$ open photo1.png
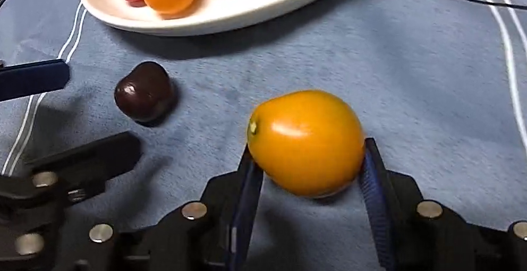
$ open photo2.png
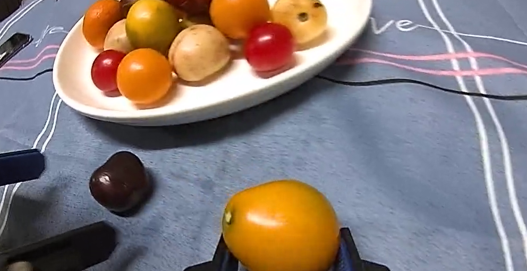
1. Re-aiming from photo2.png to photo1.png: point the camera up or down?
down
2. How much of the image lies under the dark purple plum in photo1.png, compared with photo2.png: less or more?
more
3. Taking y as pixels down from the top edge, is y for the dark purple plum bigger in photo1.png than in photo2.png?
no
